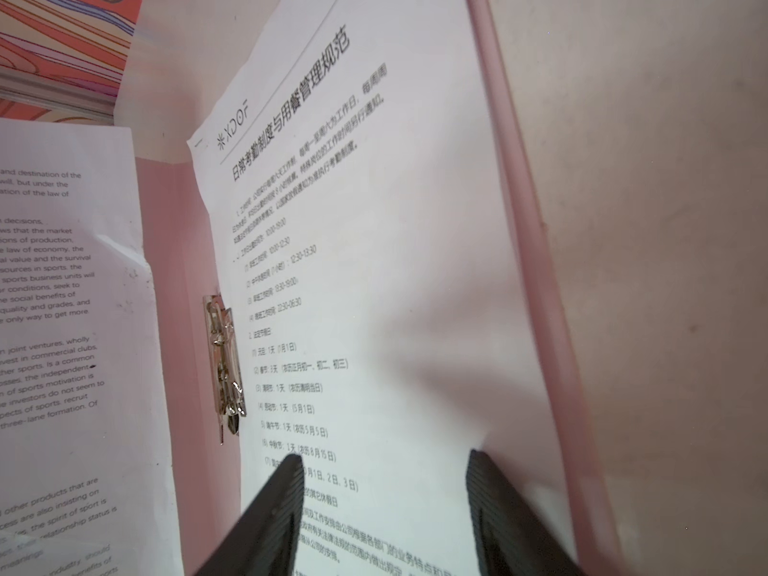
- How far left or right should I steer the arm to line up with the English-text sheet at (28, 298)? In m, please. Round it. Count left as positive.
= +0.20
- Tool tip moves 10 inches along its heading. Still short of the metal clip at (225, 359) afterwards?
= no
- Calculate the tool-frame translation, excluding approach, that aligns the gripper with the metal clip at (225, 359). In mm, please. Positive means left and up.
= (+108, -57)
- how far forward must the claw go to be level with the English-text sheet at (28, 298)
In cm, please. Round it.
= 10
